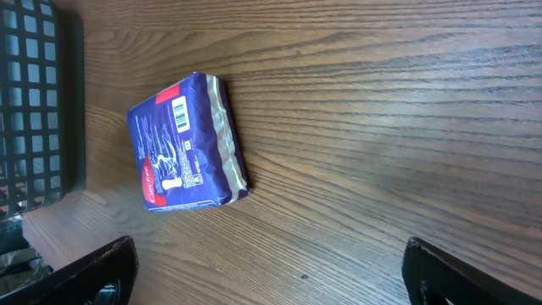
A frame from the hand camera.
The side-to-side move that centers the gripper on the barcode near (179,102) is 86 millimeters to the left.
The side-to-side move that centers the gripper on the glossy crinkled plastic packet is 81 millimeters to the left.
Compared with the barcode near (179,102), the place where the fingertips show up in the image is lower.
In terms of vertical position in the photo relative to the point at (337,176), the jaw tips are further down.
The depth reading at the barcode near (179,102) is 262 millimeters.
